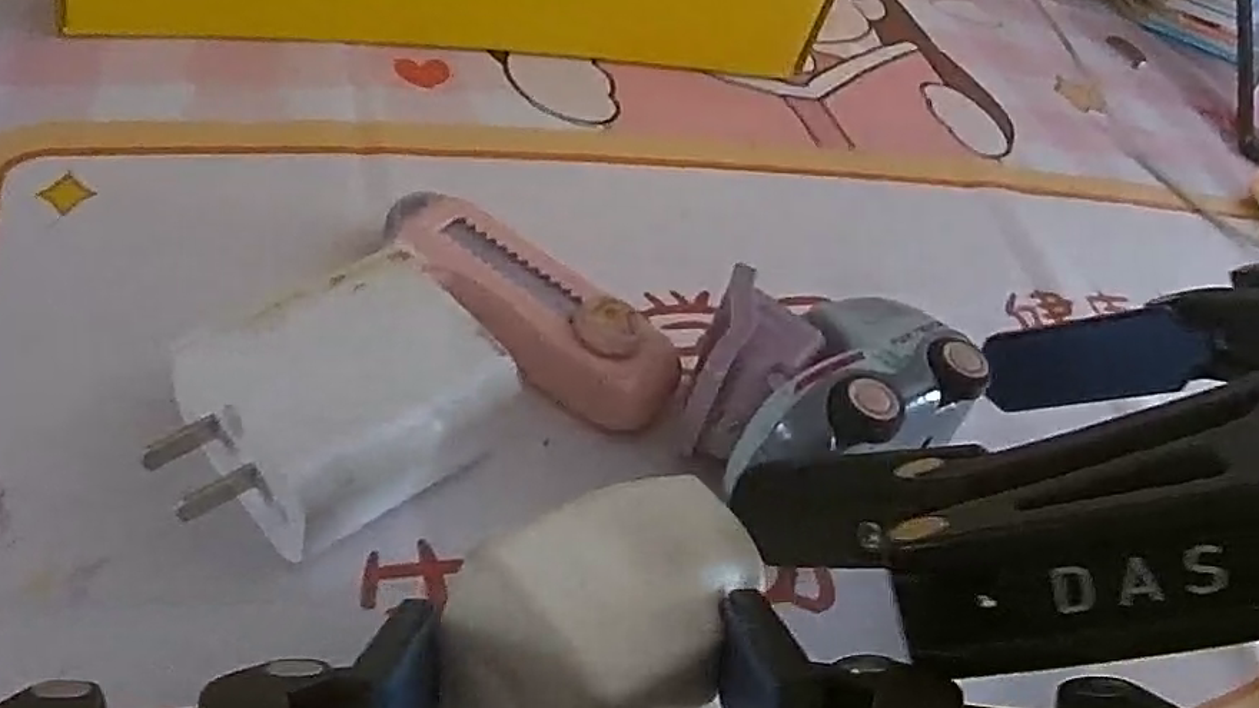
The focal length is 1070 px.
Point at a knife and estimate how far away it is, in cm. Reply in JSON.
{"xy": [534, 303], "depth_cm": 22.6}
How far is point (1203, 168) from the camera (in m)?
0.423
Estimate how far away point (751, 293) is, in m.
0.215
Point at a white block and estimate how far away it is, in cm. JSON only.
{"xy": [593, 634], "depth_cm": 12.7}
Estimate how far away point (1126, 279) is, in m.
0.335
